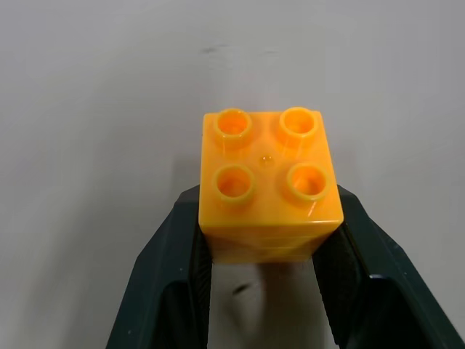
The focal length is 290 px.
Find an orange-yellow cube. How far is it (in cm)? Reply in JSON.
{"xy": [270, 207], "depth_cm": 6.7}
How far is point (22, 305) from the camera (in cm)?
8.9
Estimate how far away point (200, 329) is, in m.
0.065
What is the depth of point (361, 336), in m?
0.064
